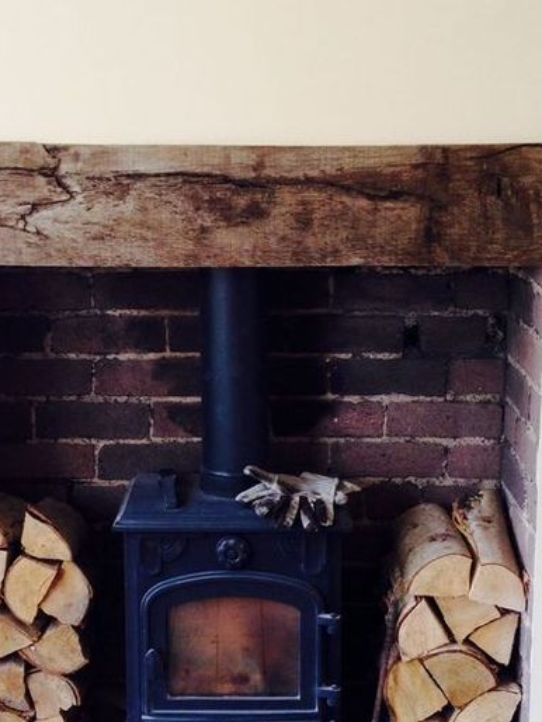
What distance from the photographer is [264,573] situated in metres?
2.33

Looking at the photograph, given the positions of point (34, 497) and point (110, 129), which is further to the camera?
point (34, 497)

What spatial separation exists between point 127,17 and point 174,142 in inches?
9.0

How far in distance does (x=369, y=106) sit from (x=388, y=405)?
73 cm

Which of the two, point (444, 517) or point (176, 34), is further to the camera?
point (444, 517)

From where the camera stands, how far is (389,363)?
2.59 meters

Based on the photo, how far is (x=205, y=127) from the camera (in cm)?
212

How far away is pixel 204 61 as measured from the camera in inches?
82.6

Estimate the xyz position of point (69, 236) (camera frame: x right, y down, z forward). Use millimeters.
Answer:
(-360, -222, 2138)

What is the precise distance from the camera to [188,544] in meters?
2.32

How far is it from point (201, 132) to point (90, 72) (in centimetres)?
22

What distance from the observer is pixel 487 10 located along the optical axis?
6.86 ft

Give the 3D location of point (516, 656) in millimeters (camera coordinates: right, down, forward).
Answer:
(500, 604, 2466)

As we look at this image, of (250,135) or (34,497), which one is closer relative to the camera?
(250,135)

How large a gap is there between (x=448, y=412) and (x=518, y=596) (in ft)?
1.46

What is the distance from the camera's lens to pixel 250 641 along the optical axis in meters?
2.40

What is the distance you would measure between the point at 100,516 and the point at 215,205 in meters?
0.86

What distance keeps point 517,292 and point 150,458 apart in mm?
862

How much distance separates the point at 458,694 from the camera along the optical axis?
2.39 m

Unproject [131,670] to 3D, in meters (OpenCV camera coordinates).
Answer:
(-0.28, 0.62, 2.39)

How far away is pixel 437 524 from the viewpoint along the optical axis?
8.19ft
